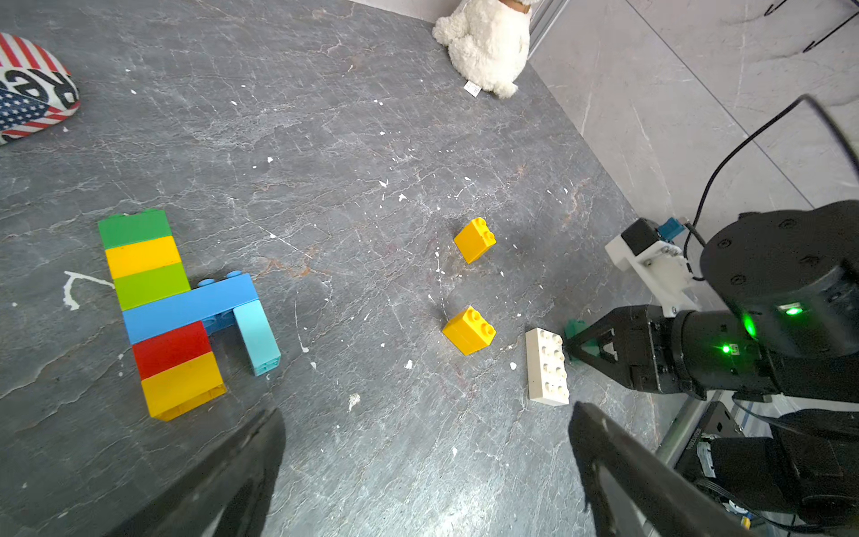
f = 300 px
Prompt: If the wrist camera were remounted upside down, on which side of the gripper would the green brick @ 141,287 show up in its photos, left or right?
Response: Right.

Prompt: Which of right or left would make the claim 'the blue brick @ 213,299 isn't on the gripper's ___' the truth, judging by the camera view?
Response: Right.

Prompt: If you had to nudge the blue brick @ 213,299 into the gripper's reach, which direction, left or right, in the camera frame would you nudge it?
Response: Right.

